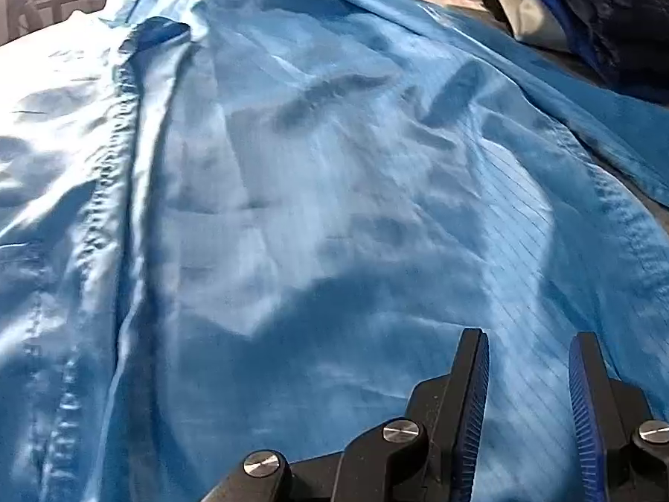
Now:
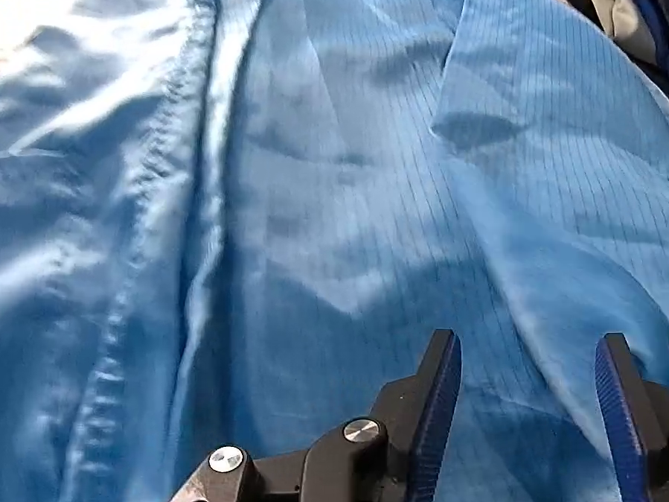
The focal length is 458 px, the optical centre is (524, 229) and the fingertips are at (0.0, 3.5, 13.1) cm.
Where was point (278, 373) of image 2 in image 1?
[188, 389]
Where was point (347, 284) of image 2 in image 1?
[245, 311]
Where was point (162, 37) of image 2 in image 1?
[96, 128]
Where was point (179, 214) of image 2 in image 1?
[111, 275]
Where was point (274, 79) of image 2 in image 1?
[187, 147]
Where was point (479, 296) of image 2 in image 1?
[360, 305]
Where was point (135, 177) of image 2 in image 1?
[79, 253]
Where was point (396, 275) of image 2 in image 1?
[285, 297]
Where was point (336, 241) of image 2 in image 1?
[237, 277]
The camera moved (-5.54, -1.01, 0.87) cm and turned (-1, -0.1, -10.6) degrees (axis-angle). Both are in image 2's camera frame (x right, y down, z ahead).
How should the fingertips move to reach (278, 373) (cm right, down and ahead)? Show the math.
Same point in image 1: (188, 389)
Lens distortion: too large to triangulate
Depth by eye ~ 11.7 cm
Right of the camera ~ -7.3 cm
Down from the camera ~ 4.3 cm
Offset = (right, down, depth) - fingertips = (-7.3, 4.3, 11.7) - (0.0, 3.5, 13.1) = (-7.3, 0.8, -1.4) cm
Is that point where the fingertips would close? no
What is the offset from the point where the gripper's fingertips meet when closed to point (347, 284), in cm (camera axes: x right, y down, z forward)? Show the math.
Same point in image 1: (245, 311)
Lens distortion: too large to triangulate
Depth by eye ~ 15.1 cm
Right of the camera ~ -6.2 cm
Down from the camera ~ 1.9 cm
Offset = (right, down, depth) - fingertips = (-6.2, 1.9, 15.1) - (0.0, 3.5, 13.1) = (-6.2, -1.6, 2.0) cm
Is that point where the fingertips would close? no
